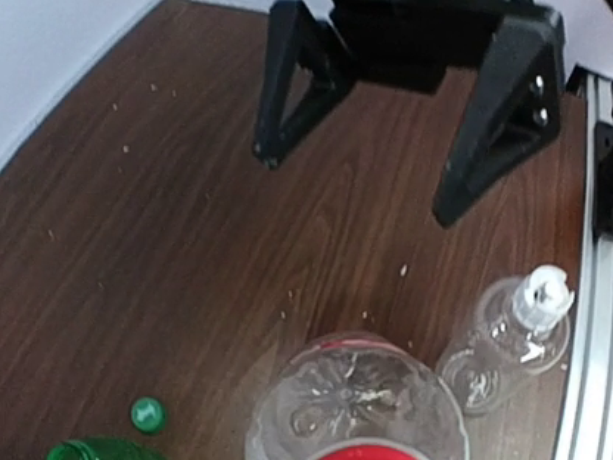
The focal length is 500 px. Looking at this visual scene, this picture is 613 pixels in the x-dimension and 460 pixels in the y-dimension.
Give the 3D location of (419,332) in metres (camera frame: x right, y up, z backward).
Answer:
(0.103, -0.095, -0.443)

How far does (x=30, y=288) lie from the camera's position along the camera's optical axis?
47.6 centimetres

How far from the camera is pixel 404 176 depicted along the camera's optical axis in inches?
21.45

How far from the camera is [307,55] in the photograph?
0.24 m

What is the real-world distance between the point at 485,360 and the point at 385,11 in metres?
0.23

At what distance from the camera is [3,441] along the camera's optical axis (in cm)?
38.6

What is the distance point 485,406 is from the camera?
1.202 ft

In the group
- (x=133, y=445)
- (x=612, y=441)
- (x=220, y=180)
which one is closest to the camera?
(x=133, y=445)

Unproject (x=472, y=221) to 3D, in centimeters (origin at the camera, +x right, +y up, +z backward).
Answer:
(17.6, 0.9, -50.8)

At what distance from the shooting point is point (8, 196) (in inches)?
21.45

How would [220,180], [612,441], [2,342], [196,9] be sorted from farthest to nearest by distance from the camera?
1. [196,9]
2. [220,180]
3. [2,342]
4. [612,441]

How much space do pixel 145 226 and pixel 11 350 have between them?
0.20 m

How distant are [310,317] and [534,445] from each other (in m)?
0.24

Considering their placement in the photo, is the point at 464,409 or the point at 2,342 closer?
the point at 464,409

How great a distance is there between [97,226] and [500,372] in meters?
0.43

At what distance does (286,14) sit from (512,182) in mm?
402

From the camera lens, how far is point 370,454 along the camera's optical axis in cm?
8.0

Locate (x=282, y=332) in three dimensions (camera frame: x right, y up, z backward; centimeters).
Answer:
(-2.3, -9.3, -44.7)

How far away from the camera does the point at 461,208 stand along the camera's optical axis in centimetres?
18.5

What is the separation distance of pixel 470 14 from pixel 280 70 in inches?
3.67

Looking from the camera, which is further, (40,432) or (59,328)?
(59,328)

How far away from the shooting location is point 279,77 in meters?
0.23

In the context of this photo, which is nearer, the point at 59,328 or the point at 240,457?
the point at 240,457
